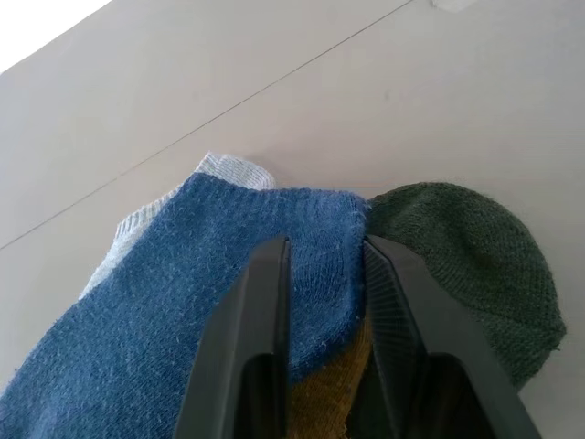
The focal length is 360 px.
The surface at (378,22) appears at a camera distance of 204 mm.
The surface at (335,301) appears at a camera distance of 95 mm.
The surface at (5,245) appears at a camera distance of 257 mm.
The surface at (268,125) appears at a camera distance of 196 mm.
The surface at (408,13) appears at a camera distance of 197 mm.
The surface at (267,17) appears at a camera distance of 267 mm.
